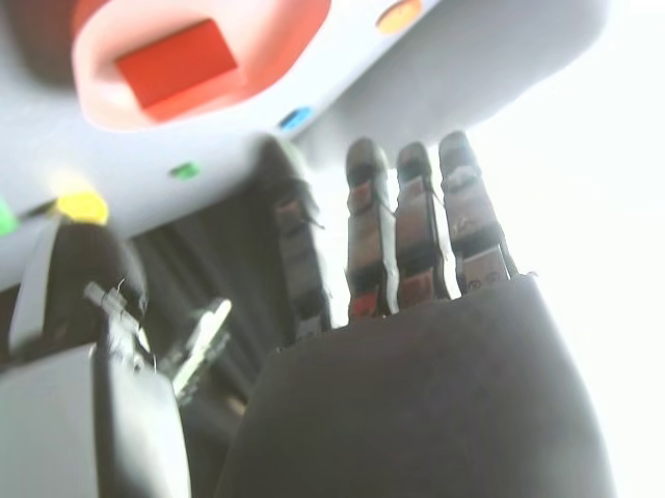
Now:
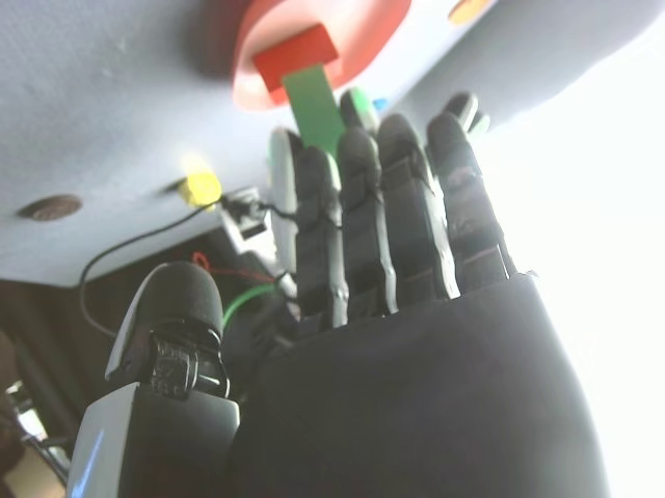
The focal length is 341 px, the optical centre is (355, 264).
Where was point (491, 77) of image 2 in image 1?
[422, 93]
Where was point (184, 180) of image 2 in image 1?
[53, 202]
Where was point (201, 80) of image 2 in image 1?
[39, 88]
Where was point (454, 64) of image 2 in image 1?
[383, 76]
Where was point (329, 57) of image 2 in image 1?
[225, 66]
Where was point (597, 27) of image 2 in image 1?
[531, 49]
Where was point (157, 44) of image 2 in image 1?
out of view
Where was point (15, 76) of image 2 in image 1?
out of view
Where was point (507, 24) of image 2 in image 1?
[438, 37]
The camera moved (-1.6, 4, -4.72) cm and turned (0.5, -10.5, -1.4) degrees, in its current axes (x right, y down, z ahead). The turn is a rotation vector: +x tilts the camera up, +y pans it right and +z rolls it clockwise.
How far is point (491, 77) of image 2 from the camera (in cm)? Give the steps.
Same point in image 1: (422, 93)
Lens distortion: small
With the camera's turn undone = (422, 93) rotated by (-0.5, 10.5, 1.4) degrees = (494, 90)
Parallax in y = 90 - 77 = 13 px
Pixels from centre = 90 - 264 = -174 px
Depth = (focal length * move down - pixels from centre * move ahead) / parallax = (341 * 4 - (-174) * (-4.72)) / 13 = (1364 - 821.28) / 13 = 542.72 / 13 = 41.7 cm
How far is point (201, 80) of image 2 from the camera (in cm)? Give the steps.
Same point in image 1: (39, 88)
Lens distortion: too large to triangulate
Depth by eye: about 24.8 cm
